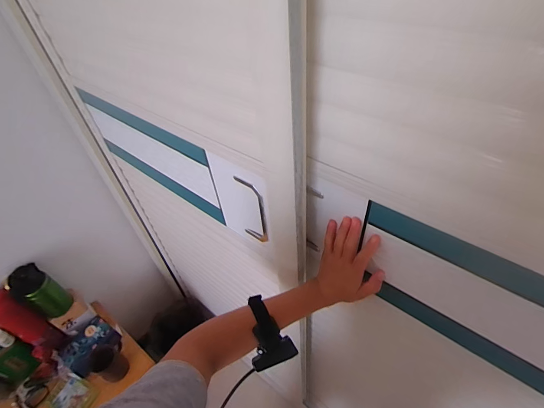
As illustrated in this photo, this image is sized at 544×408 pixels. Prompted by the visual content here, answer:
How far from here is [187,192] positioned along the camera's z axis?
2.100 ft

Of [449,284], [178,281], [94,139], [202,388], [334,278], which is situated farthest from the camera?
[178,281]

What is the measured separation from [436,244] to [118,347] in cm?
101.3

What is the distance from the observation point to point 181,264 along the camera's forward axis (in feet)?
3.989

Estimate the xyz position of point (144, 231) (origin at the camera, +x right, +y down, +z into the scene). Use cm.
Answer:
(-45.1, 9.8, 106.9)

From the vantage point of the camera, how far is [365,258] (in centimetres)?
43.4

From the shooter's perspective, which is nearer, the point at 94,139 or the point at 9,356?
the point at 94,139

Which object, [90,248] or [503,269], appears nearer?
[503,269]

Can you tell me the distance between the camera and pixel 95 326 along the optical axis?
100.7cm

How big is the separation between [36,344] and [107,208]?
0.491m

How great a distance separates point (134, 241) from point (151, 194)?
242 millimetres

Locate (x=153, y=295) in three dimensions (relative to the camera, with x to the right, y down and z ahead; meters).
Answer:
(-0.491, 0.379, 1.251)

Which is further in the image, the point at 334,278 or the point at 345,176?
the point at 334,278

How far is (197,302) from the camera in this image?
1359 mm

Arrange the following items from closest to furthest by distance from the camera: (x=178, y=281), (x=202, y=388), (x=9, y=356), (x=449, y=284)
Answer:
(x=202, y=388)
(x=449, y=284)
(x=9, y=356)
(x=178, y=281)

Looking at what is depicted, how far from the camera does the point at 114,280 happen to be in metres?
1.097

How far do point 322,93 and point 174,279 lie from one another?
114.7 cm

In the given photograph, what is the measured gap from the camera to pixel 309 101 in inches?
13.63

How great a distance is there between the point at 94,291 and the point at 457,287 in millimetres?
1085

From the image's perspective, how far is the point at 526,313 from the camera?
1.187ft

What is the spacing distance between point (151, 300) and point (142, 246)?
0.885 feet

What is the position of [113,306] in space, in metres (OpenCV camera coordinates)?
(-0.602, 0.388, 1.132)

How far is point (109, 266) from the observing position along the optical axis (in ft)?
3.479
